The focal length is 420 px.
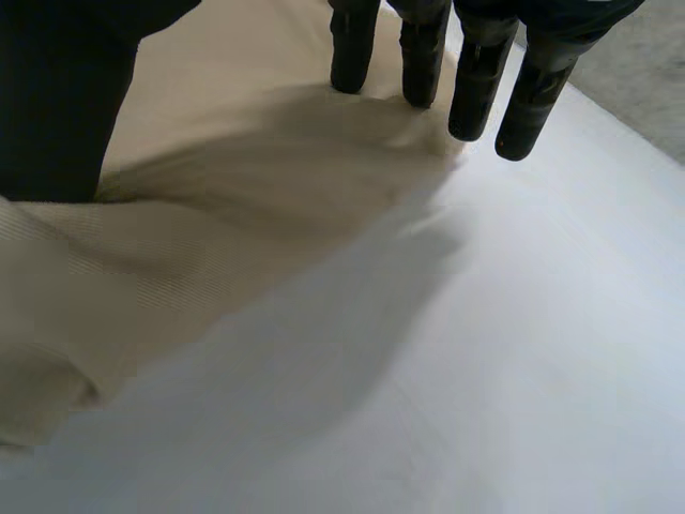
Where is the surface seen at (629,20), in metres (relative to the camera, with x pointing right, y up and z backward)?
(0.336, 0.268, -0.482)

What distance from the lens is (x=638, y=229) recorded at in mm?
388

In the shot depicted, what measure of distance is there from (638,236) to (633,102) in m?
0.224

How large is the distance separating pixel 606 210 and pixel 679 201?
122 millimetres

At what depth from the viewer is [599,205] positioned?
0.392 metres

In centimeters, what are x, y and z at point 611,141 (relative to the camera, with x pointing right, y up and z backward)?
(30.7, 12.5, -46.9)

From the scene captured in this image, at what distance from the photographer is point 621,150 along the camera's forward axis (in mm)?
465

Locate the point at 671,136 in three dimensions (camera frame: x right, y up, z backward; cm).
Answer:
(39.4, 13.9, -49.5)

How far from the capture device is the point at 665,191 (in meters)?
0.445

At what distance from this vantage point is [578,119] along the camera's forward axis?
47.2 centimetres

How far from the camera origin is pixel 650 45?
1.567ft

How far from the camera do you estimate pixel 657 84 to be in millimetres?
486

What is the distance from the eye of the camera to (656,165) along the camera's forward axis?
0.474 m

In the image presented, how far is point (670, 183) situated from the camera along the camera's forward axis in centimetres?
45.8
